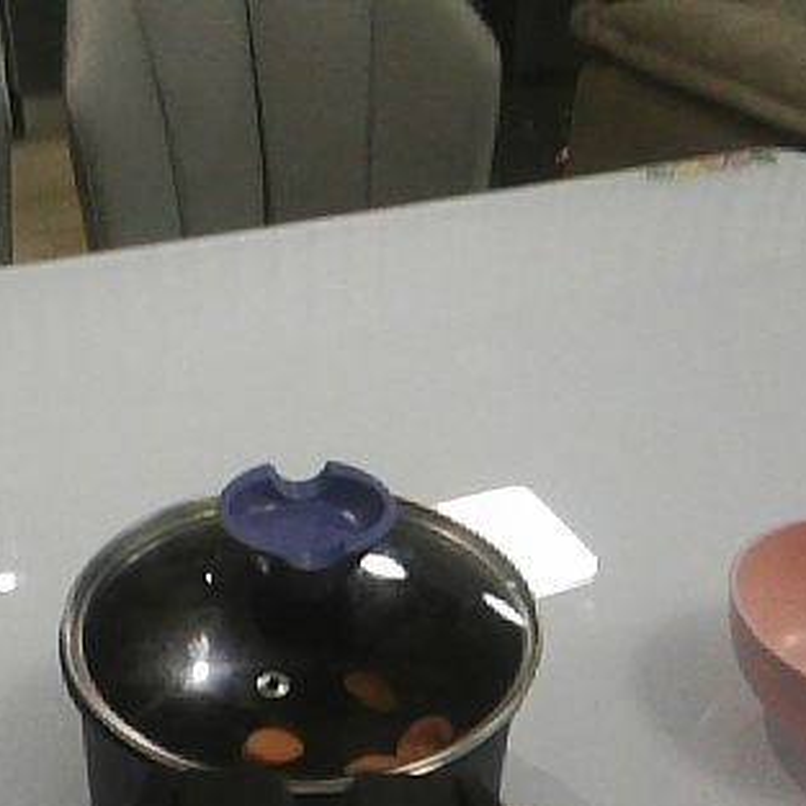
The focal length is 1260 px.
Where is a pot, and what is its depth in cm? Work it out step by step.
Location: (191, 606)
Opposite edges: (75, 701), (533, 604)
Apparent size = sqrt((533 - 75)**2 + (701 - 604)**2) = 468 px
Real size ~ 16.8 cm
Depth = focal length * real size / apparent size = 1260 * 16.8 / 468 = 45.2 cm
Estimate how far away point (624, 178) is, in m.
1.088
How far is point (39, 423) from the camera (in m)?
0.736
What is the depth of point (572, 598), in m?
0.610
